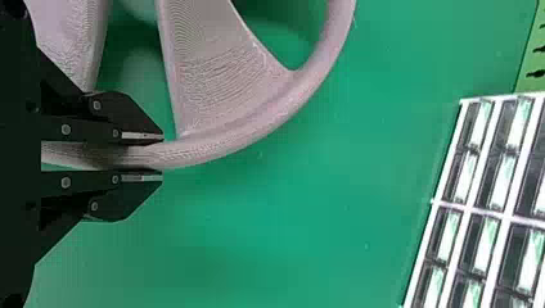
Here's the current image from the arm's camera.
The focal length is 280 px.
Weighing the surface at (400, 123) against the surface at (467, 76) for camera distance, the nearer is the surface at (400, 123).
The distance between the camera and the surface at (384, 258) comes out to 37.0 centimeters.
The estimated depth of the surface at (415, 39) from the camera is 37.4 centimeters.
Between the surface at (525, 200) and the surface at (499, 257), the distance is 7.2 centimeters.
